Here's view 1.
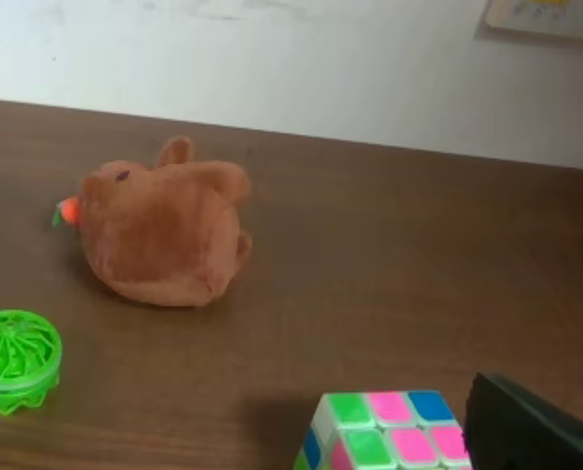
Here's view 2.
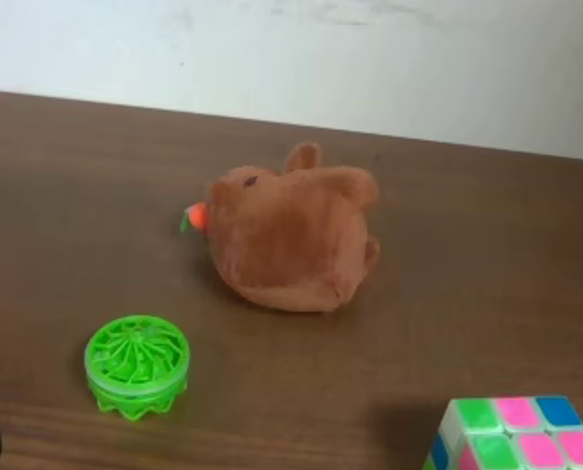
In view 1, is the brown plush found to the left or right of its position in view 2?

left

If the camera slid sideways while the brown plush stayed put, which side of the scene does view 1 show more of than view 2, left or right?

right

